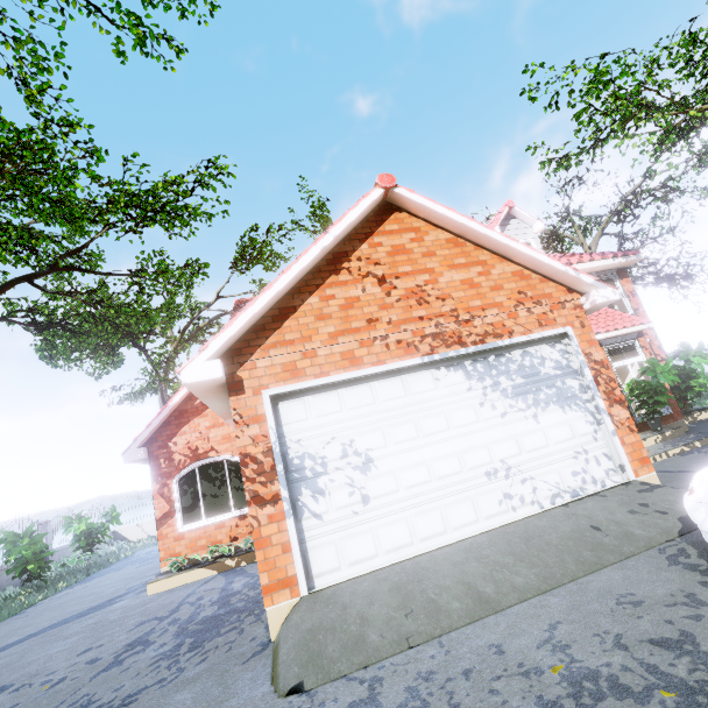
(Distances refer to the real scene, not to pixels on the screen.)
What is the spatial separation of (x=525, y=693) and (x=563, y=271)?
229 inches

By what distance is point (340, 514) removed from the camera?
490cm

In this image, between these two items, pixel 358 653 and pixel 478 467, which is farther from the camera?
pixel 478 467

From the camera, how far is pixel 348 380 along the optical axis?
547 centimetres

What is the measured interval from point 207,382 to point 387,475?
8.91 ft

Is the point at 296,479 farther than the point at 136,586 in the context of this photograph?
No

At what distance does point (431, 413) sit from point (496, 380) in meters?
1.26

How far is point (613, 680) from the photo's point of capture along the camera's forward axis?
2350mm

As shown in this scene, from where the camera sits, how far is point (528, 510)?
17.5ft

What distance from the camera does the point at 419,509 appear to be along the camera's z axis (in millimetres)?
5087

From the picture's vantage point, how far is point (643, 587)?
10.8 ft

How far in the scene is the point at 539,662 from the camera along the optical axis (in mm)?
2711

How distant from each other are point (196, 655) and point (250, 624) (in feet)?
2.34

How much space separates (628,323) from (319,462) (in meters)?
11.0

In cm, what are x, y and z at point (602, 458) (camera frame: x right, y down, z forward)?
(390, 163, 578)

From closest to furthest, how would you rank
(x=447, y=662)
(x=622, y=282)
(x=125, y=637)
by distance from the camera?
(x=447, y=662)
(x=125, y=637)
(x=622, y=282)

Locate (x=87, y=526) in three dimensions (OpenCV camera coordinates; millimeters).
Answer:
(-12562, 8155, 17771)

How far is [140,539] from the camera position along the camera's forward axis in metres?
23.1

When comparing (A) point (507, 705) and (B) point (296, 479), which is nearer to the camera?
(A) point (507, 705)

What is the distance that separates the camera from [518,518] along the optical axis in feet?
17.1

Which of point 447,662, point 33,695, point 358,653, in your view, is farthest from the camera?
point 33,695

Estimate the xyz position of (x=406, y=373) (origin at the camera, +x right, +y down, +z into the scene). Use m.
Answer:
(0.81, 0.29, 5.66)

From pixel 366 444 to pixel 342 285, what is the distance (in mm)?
2419
